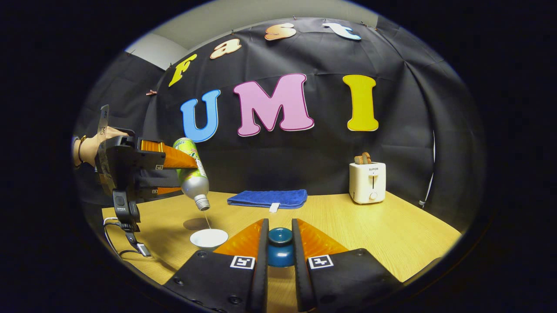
Comparing the white-lined teacup at pixel (209, 238) and the light wooden tabletop at pixel (370, 226), the smaller distance from the camera belongs to the white-lined teacup.
Between the blue teacup lid at pixel (280, 252) and the surface at (188, 225), the lens is nearest to the blue teacup lid at pixel (280, 252).
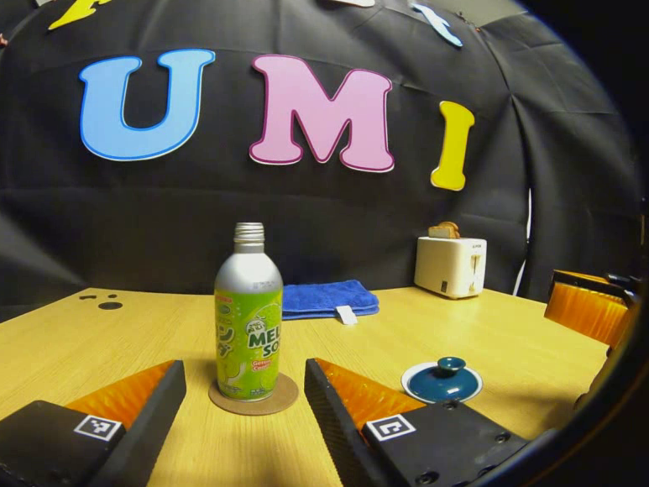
Comparing the surface at (107, 186) and the bottle at pixel (248, 322), the smaller distance from the camera belongs to the bottle at pixel (248, 322).
Between the surface at (319, 238) and the surface at (355, 363), the lens is nearest to the surface at (355, 363).
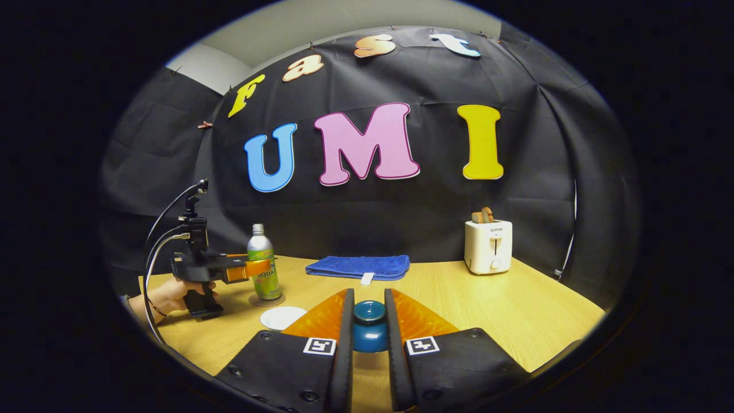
Comparing the surface at (497, 202) and the surface at (457, 260), the smaller distance from the camera belongs to the surface at (497, 202).
Between the surface at (319, 133) and the surface at (498, 154), the lens is nearest to the surface at (498, 154).
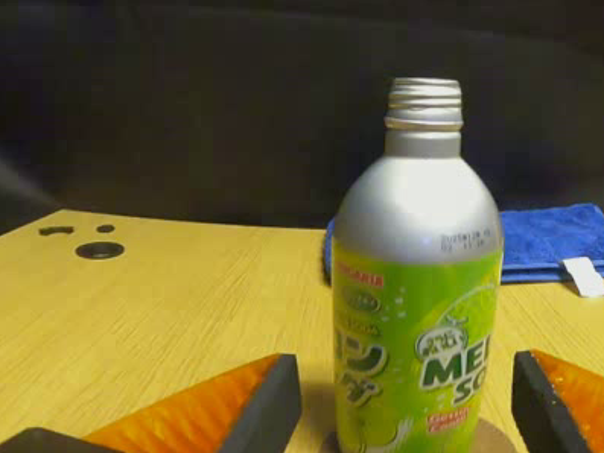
Comparing the surface at (525, 0) and the surface at (73, 131), the smaller distance from the camera belongs to the surface at (525, 0).
